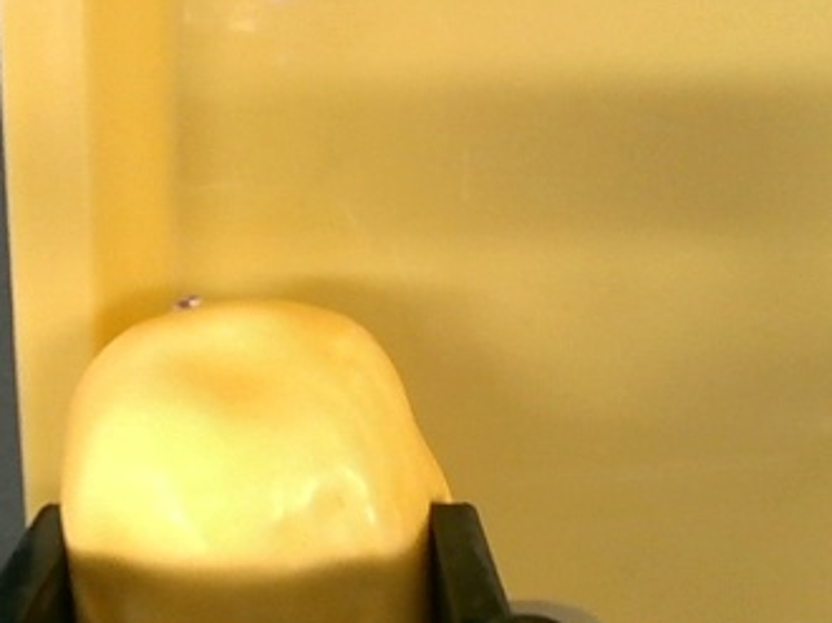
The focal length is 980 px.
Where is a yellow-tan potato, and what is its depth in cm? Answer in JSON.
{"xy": [243, 452], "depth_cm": 13.5}
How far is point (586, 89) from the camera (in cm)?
18.6
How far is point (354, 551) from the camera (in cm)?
13.4
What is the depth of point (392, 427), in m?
0.147
